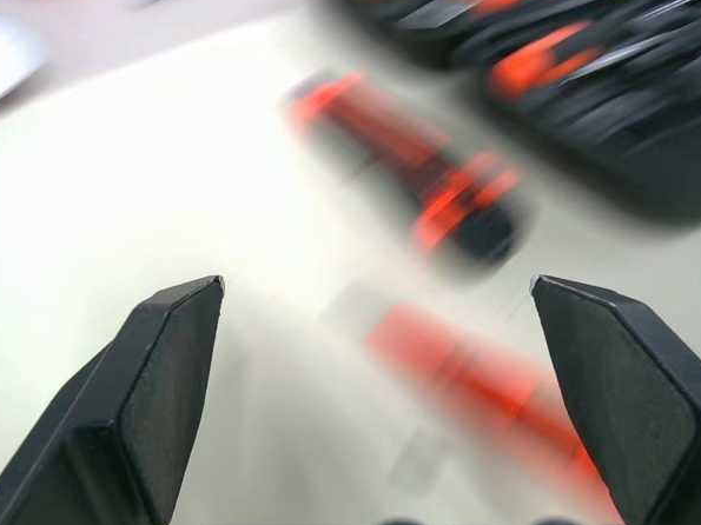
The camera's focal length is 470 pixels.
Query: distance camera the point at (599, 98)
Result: approximately 20.0 cm
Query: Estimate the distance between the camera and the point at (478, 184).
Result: approximately 18.2 cm
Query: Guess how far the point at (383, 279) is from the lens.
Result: approximately 16.2 cm
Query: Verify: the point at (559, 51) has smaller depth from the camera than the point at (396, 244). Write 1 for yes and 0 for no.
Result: 0
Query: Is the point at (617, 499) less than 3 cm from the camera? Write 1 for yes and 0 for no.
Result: 0
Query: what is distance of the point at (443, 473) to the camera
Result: approximately 12.1 cm
